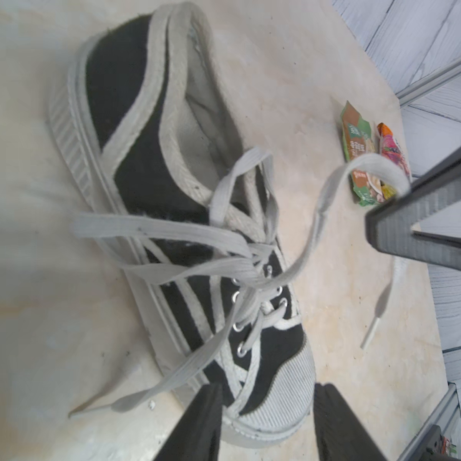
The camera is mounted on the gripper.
The lateral shift required before the jaws line up with the shoe located at (173, 186) is 1.4 inches to the left.
Lining my fingers up with the green packet takes a sideways move of 5.9 inches to the right.
In the gripper frame, the vertical correction needed to align with the green packet is 1.6 inches up.
As shown by the wrist cam, the gripper reaches the shoe located at (173, 186) in aim by moving up.
The shoe located at (173, 186) appears at a camera distance of 4.2 inches.
